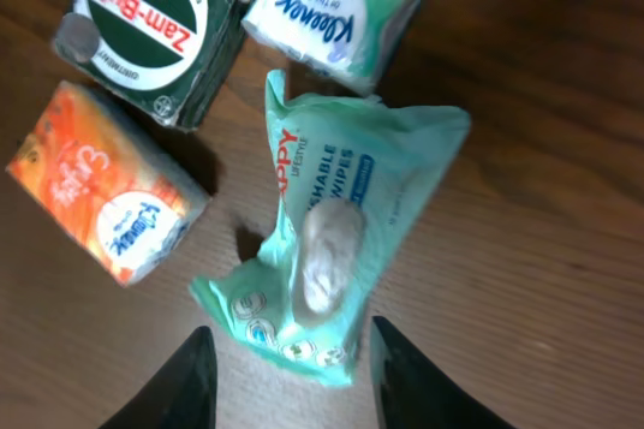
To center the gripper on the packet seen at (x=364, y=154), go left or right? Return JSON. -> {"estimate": "right"}
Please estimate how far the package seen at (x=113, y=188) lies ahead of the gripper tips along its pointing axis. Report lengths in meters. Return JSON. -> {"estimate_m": 0.069}
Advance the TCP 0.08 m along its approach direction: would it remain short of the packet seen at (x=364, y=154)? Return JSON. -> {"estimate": false}
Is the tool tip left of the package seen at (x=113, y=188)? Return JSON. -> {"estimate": false}
